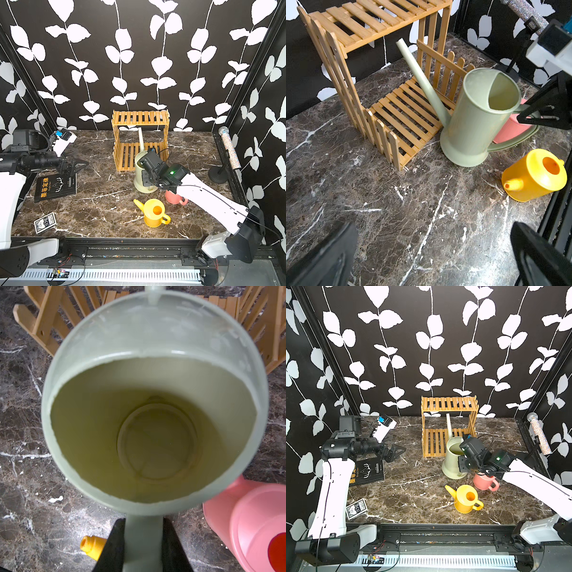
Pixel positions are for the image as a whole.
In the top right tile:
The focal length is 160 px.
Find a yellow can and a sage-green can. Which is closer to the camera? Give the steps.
Yellow can: at (535, 177), depth: about 35.1 cm
Sage-green can: at (476, 124), depth: about 31.9 cm
Depths: 31.9 < 35.1
Answer: sage-green can
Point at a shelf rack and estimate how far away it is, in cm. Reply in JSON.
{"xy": [367, 22], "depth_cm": 27.7}
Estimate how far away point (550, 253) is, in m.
0.069
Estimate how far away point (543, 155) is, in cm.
38.1
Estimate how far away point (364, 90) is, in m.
0.567
